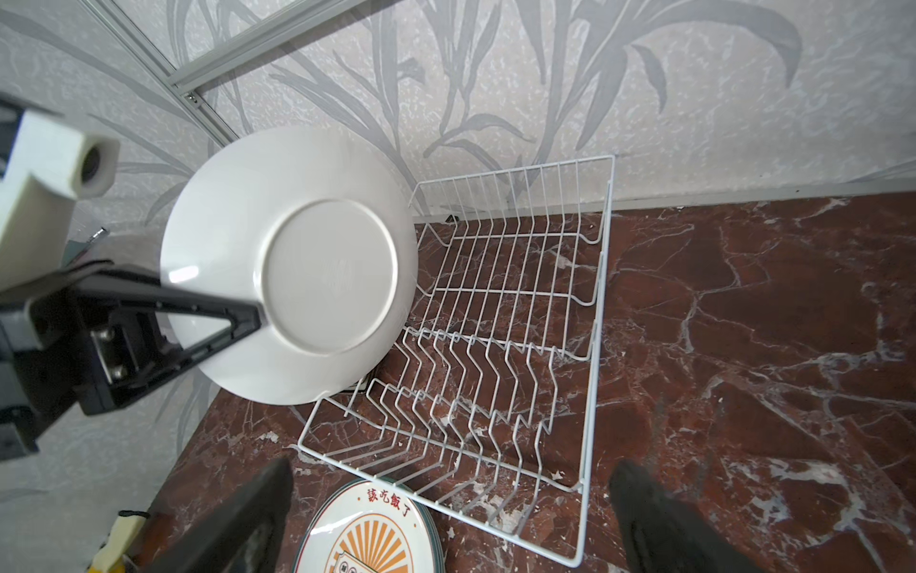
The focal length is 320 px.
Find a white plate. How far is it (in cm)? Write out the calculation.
Position in the image: (291, 228)
Opposite edges: (240, 139), (351, 384)
Apparent size = √((351 - 240)² + (384 - 139)²) = 269 px
Real size ≈ 18.9 cm
Depth = focal length × real size / apparent size = 320 × 18.9 / 269 = 22.5 cm
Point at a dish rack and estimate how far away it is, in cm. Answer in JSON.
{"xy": [465, 428], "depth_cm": 44.9}
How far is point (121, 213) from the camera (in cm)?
60.2
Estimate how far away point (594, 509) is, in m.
0.348
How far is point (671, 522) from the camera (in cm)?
6.8
